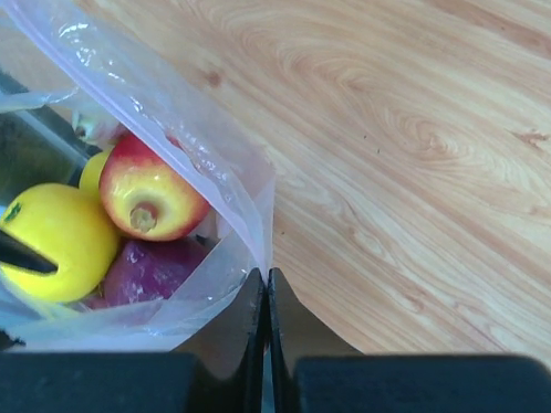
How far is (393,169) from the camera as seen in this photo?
1.091 ft

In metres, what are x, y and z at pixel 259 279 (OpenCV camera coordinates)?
(-0.005, 0.023, 0.131)

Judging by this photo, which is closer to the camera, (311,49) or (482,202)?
(482,202)

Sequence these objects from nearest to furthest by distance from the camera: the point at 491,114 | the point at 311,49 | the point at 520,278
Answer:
the point at 520,278
the point at 491,114
the point at 311,49

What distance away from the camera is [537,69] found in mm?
315

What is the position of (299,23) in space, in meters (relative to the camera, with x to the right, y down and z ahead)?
(0.021, -0.158, 0.377)

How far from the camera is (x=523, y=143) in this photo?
1.014ft

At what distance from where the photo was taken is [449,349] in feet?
0.982

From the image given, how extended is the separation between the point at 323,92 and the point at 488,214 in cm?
16.0

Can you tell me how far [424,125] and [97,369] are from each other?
33.4 cm

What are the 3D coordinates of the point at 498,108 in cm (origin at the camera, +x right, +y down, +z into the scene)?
(16.4, -7.2, 31.8)

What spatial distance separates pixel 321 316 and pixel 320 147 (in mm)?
135

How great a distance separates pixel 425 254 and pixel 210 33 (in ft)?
0.897

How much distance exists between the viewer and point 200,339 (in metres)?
0.086

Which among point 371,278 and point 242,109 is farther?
point 242,109

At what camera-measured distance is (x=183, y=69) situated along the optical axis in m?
0.404

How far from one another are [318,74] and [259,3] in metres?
0.092

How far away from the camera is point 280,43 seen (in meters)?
0.379

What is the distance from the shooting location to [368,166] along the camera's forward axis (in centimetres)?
33.8

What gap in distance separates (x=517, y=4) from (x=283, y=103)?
19.0 cm

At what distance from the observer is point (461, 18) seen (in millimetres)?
337

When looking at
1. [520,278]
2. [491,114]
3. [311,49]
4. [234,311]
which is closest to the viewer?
[234,311]

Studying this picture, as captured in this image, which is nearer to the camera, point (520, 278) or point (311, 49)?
point (520, 278)
